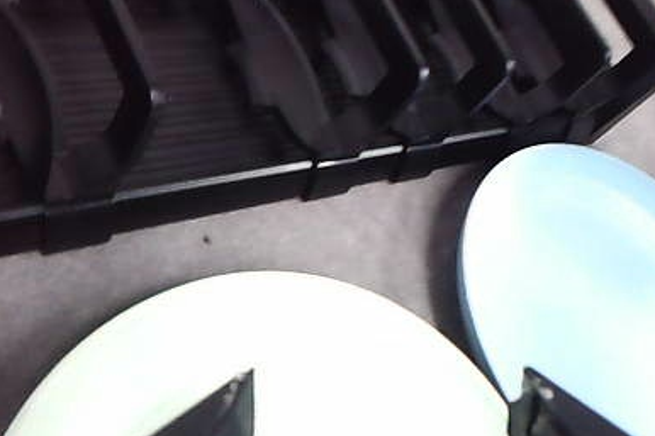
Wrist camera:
The along-axis distance from the fingertips to the green plate near x=341, y=411 works out to 14 cm.
Per the wrist feed, pointing the jaws at the green plate near x=341, y=411 needs a move down.
The sideways correction needed to align the end effector with the green plate near x=341, y=411 is 2 cm left.
